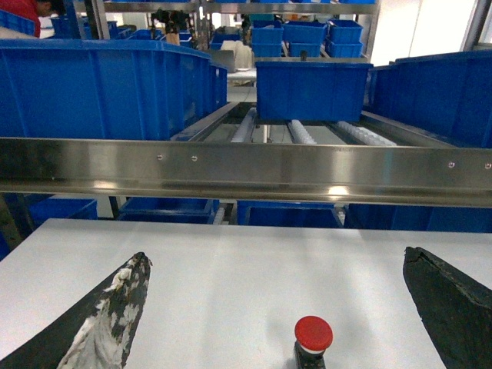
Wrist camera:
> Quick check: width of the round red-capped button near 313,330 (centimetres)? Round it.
4 cm.
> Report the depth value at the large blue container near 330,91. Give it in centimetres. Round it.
92 cm.
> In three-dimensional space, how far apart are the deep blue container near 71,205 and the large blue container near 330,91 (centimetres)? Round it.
115 cm.
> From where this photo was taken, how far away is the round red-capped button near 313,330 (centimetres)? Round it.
31 cm.
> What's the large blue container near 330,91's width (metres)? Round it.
0.16 m.
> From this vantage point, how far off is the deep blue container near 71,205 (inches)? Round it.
52 in.
